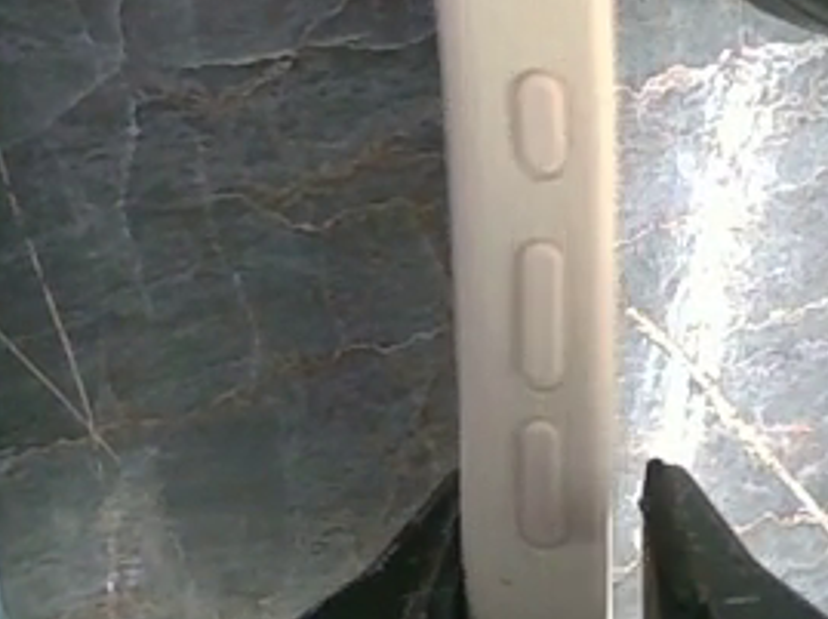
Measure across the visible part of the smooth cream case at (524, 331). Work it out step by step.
Real span ~ 1.3 cm
Endpoints: (456, 334), (613, 328)
Span in pixels = sqrt((613 - 456)**2 + (334 - 328)**2) = 157 px
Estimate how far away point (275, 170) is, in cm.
14.4
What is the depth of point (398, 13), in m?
0.145
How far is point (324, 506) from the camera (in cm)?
16.3
